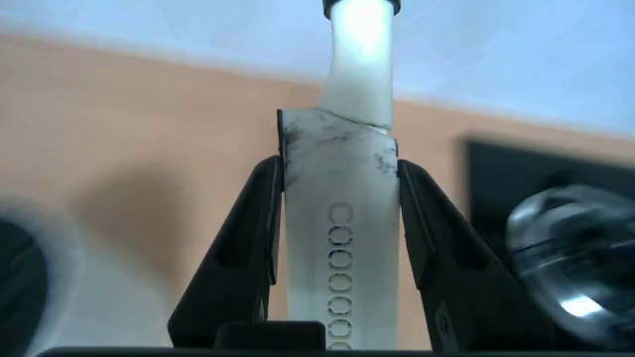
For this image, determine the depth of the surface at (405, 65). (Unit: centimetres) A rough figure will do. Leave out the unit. 52
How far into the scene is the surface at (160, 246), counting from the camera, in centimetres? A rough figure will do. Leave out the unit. 43
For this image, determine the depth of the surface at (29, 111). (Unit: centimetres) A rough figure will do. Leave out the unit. 55
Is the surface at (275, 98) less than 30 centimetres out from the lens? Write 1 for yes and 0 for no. 0
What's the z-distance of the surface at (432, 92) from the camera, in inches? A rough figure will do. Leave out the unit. 22
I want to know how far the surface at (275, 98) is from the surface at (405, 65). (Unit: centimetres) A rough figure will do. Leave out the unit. 22
